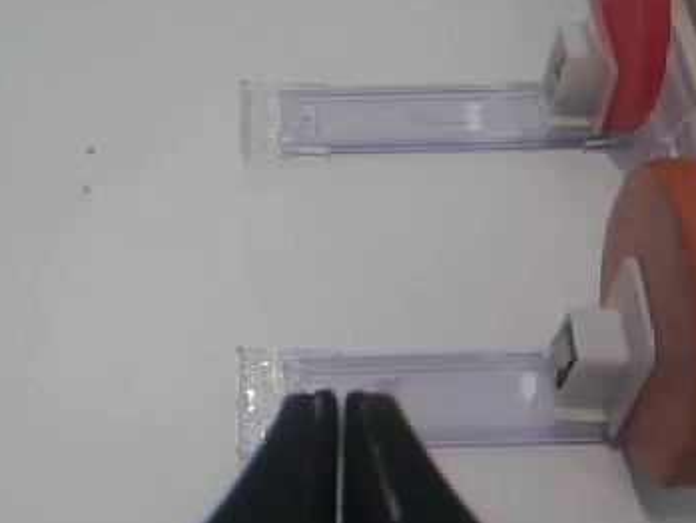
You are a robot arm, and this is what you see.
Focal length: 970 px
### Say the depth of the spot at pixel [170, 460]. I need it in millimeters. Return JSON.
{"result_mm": 340}

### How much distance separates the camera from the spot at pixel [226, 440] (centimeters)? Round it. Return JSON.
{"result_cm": 34}

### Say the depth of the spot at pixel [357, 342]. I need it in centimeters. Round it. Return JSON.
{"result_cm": 36}

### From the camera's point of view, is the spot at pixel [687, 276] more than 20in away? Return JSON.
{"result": false}

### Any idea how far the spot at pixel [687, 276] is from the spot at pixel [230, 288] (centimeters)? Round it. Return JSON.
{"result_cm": 18}

